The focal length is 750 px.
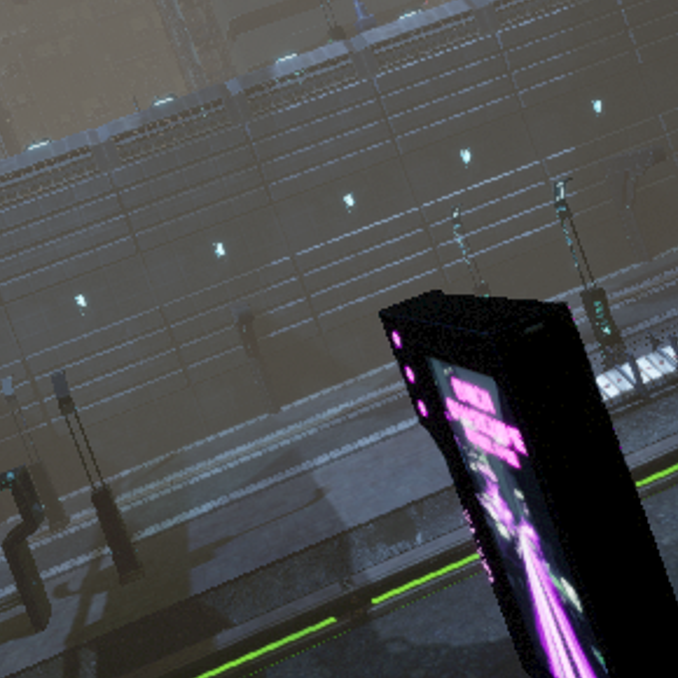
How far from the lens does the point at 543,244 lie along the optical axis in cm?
3434

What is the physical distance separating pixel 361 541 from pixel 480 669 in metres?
4.88

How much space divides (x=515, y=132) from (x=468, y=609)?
24010 mm

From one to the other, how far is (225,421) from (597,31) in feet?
78.9

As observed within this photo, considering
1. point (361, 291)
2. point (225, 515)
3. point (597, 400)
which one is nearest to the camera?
point (597, 400)

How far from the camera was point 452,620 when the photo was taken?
15274 mm

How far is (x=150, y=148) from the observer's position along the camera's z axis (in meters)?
30.7

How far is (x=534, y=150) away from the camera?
3410 centimetres

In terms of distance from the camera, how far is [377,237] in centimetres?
3262

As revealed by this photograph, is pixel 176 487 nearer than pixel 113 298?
Yes

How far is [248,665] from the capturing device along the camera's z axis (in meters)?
15.7

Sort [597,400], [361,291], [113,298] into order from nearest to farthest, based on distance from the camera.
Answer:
[597,400]
[113,298]
[361,291]

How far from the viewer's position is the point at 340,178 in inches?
1263

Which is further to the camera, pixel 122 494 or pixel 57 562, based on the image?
pixel 122 494

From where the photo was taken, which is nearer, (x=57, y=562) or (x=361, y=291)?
(x=57, y=562)

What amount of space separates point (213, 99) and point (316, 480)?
17593 millimetres

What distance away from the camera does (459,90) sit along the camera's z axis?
108 ft

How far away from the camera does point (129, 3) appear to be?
65558 millimetres

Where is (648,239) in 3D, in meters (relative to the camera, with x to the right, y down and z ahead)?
(13.91, -4.74, 35.66)

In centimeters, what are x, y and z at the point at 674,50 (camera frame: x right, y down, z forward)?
(1512, -1335, 3493)

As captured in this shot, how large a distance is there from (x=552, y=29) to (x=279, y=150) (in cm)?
1361

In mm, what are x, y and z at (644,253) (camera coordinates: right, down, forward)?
(13364, -4008, 34855)

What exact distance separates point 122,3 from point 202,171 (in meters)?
45.7
